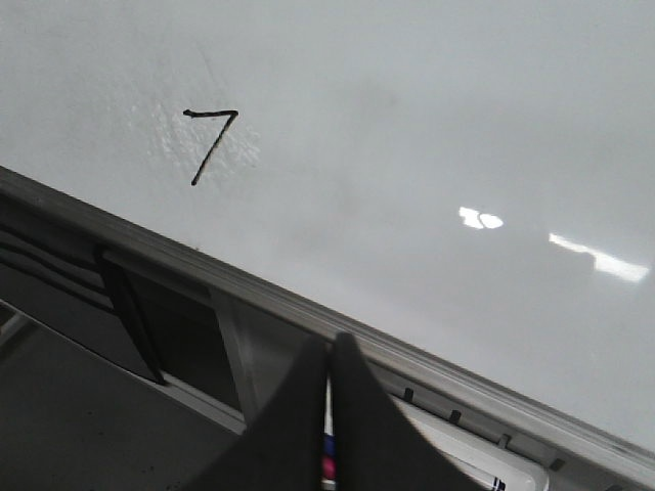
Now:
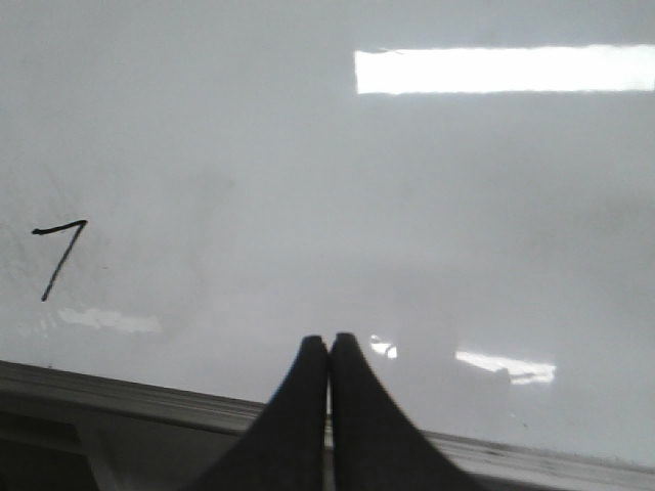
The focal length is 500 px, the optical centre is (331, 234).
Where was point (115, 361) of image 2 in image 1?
[255, 258]
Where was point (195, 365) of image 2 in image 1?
[331, 282]
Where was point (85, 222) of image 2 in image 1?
[236, 113]
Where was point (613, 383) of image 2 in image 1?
out of view
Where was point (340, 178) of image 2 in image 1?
[527, 119]
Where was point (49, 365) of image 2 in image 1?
[197, 247]
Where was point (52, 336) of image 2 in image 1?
[200, 220]
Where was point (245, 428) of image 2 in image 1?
[371, 351]
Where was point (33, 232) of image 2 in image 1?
[184, 112]
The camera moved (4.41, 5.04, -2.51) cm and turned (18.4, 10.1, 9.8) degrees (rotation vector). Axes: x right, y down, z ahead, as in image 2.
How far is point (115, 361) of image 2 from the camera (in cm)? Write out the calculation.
In image 1: (255, 258)
Lens distortion: small
Corrected for the turn = (255, 258) rotated by (-18.4, -10.1, -9.8) degrees = (172, 455)
Shift in y = 455 - 361 = 94 px
Pixels from centre = 455 - 234 = 221 px
Depth = (focal length · move down - pixels from centre · move ahead) / shift = (500 · 5.04 - 221 · (-2.51)) / 94 = (2520 - (-554.71)) / 94 = 3074.71 / 94 = 32.7 cm
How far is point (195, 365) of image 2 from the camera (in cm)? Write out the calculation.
In image 1: (331, 282)
Lens distortion: small
Corrected for the turn = (331, 282) rotated by (-18.4, -10.1, -9.8) degrees = (262, 464)
Shift in y = 464 - 365 = 99 px
Pixels from centre = 464 - 234 = 230 px
Depth = (focal length · move down - pixels from centre · move ahead) / shift = (500 · 5.04 - 230 · (-2.51)) / 99 = (2520 - (-577.3)) / 99 = 3097.3 / 99 = 31.3 cm
